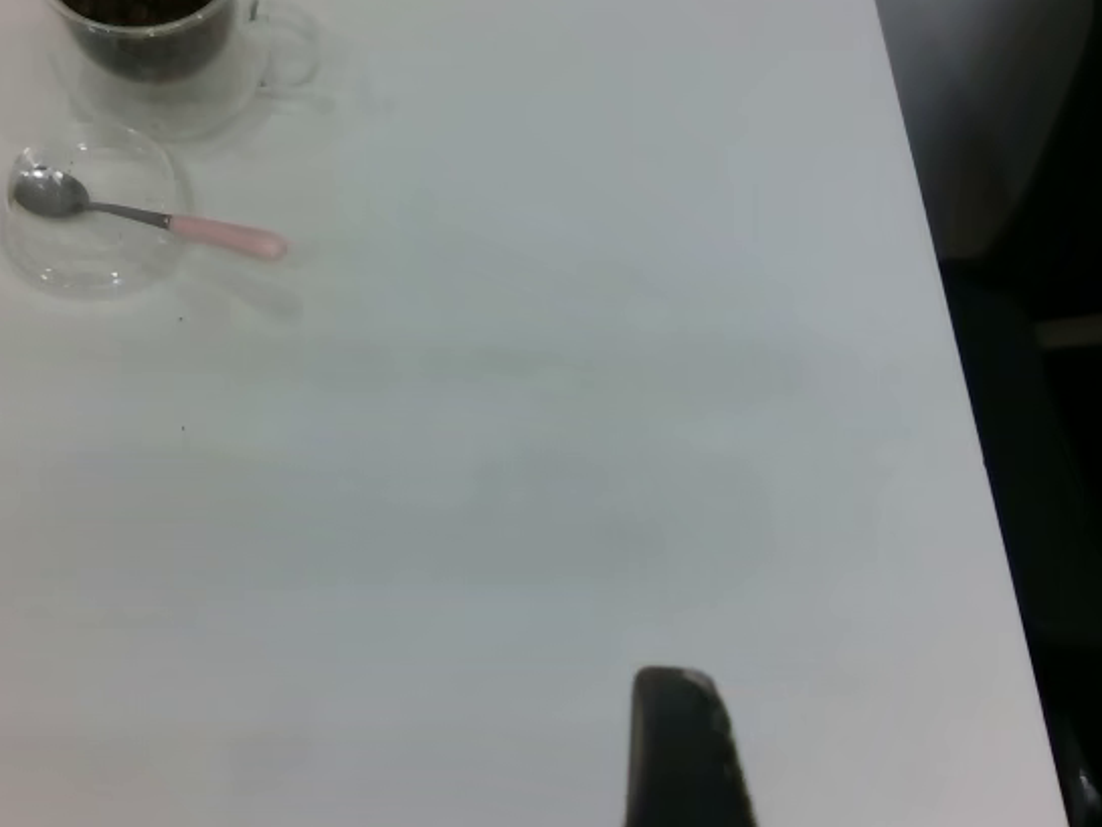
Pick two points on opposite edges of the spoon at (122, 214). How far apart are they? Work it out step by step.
True span ~ 12.5 cm
Opposite edges: (13, 183), (275, 258)
Apparent span = sqrt((275 - 13)**2 + (258 - 183)**2) = 273 px
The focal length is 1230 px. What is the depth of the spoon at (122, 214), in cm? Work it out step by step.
Distance = focal length * true span / apparent span = 1230 * 12.5 / 273 = 56.3 cm
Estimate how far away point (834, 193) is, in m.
0.582
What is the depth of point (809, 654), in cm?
47.4
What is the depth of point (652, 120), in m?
0.598
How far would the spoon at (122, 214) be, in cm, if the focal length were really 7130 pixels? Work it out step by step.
Distance = focal length * true span / apparent span = 7130 * 12.5 / 273 = 326.5 cm
